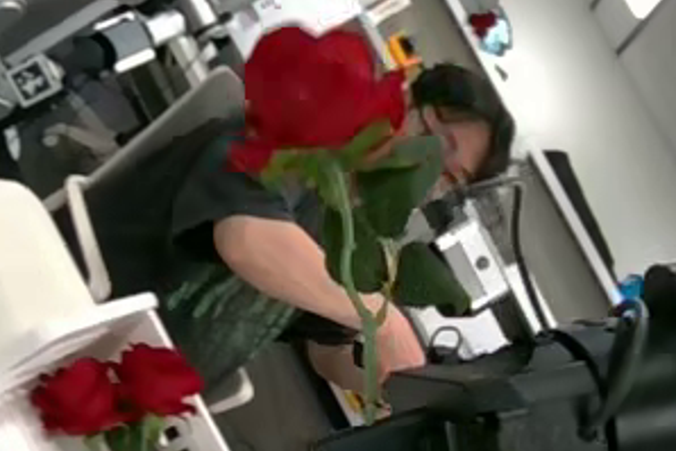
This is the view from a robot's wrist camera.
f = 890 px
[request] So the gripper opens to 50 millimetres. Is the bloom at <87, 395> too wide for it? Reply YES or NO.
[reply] YES
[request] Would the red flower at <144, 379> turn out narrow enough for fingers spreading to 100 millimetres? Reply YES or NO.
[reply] YES
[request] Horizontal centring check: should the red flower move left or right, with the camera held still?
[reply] right
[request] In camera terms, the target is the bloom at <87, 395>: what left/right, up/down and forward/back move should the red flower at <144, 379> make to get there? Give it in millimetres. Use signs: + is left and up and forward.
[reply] (46, -12, -20)
